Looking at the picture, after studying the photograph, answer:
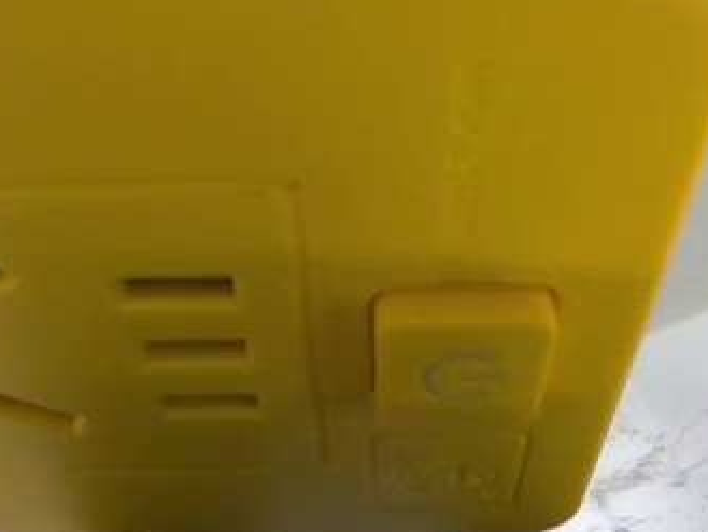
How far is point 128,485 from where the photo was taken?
78 millimetres

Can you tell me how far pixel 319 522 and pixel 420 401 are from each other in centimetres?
2.2

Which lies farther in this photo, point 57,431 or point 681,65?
point 57,431

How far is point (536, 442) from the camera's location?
73 millimetres

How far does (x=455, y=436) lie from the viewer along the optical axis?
72 mm

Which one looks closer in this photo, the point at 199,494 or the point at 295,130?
the point at 295,130

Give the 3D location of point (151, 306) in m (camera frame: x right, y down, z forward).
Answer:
(-0.015, 0.003, 0.061)

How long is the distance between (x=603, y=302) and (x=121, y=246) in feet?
0.112

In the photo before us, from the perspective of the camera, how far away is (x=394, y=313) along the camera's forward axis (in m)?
0.061

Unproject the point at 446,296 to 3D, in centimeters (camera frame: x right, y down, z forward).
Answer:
(0.7, 0.2, 6.1)

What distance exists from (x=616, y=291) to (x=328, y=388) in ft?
0.077

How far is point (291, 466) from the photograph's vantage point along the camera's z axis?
75 mm

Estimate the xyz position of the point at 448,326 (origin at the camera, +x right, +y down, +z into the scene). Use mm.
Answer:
(7, 4, 61)

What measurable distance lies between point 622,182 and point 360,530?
47mm

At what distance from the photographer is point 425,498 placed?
0.261 feet

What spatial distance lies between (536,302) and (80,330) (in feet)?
0.110

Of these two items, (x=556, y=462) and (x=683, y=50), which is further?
(x=556, y=462)

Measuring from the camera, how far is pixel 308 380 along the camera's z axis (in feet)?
0.219

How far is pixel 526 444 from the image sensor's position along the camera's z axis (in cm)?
7.3

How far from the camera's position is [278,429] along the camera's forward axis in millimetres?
72

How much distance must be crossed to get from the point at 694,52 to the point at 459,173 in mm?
15
